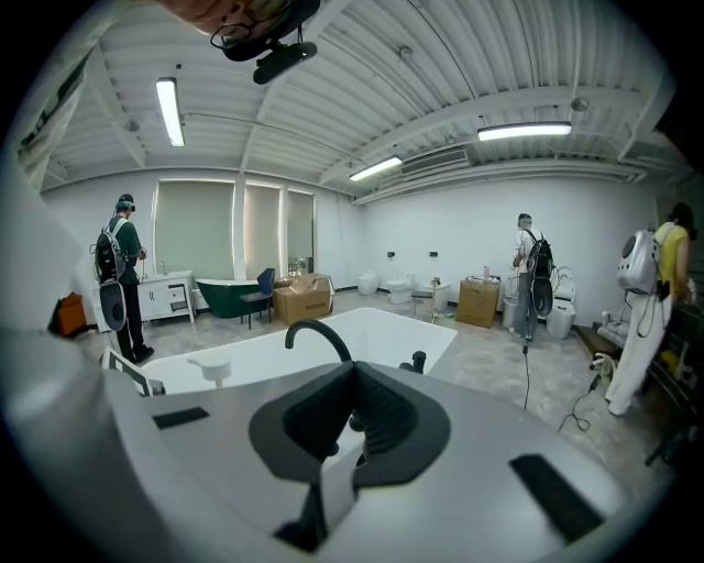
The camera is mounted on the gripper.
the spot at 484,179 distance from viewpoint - 2.39 m
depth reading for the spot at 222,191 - 2.57 m
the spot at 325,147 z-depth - 2.49 m
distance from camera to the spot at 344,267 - 4.76 m
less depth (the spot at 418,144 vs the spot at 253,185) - the spot at 418,144
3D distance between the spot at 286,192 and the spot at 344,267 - 2.49 m
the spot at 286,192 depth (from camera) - 3.40 m
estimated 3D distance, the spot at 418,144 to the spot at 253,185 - 3.34 m
